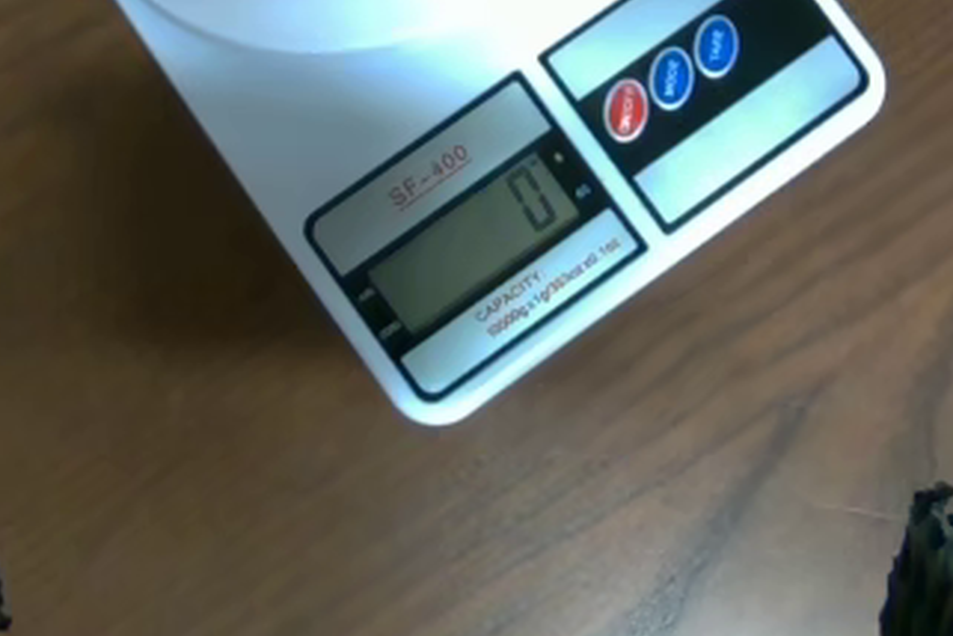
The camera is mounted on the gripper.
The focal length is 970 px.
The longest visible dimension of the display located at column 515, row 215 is 5 centimetres.
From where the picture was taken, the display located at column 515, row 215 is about 24 centimetres away.
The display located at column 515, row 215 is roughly 2 centimetres across.
